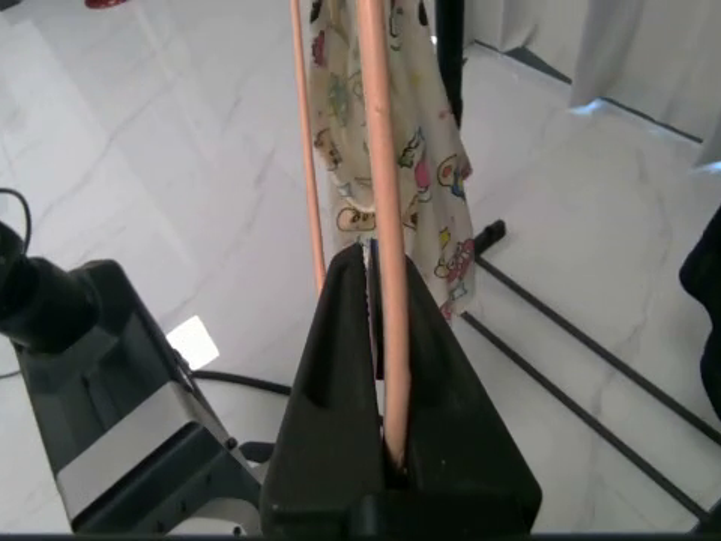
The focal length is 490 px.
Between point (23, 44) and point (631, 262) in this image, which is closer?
point (631, 262)

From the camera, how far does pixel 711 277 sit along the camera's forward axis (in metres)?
0.73

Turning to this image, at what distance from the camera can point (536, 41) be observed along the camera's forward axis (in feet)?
5.56

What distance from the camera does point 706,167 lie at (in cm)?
136.8

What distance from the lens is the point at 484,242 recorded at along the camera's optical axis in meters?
1.31

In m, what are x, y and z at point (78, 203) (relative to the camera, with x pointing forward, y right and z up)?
(1.704, -1.033, 0.245)

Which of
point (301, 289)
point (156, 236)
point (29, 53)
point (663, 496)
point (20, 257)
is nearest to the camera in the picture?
point (20, 257)

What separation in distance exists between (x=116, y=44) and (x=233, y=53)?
0.77m

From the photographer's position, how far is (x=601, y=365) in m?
1.09

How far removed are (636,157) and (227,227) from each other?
1.22m

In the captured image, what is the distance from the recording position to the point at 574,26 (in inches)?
60.14

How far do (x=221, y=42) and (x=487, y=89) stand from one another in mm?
1273

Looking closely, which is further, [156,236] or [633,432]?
[156,236]

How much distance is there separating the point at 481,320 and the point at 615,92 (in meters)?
0.89

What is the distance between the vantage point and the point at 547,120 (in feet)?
5.16

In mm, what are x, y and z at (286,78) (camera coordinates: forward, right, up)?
(1941, -303, 772)

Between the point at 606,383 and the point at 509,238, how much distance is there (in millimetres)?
440

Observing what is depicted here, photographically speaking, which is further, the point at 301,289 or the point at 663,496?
the point at 301,289

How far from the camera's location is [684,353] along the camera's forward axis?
1089 mm

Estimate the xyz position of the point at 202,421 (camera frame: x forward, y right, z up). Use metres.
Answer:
(0.439, -0.147, -0.140)

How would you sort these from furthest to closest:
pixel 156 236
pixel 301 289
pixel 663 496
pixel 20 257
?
pixel 156 236 → pixel 301 289 → pixel 663 496 → pixel 20 257

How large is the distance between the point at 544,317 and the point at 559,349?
0.279 ft

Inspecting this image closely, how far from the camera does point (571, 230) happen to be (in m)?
1.32
